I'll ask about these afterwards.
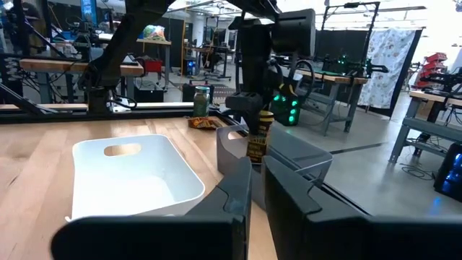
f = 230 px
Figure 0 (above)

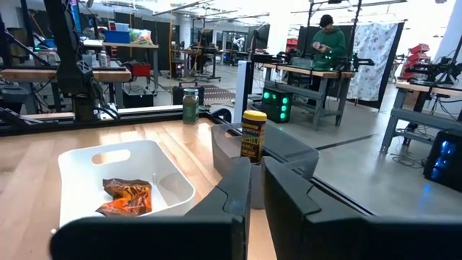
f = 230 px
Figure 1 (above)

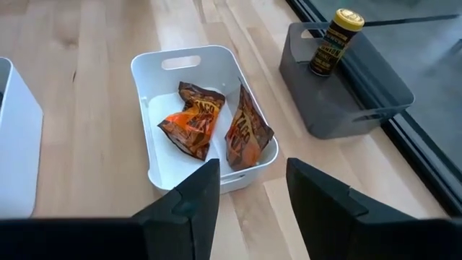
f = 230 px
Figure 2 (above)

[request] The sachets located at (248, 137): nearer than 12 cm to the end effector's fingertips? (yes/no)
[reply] no
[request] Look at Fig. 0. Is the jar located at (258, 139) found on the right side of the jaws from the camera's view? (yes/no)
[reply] yes
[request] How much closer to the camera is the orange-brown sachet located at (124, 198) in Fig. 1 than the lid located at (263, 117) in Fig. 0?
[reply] 13.4 cm
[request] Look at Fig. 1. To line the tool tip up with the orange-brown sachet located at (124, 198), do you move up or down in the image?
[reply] down
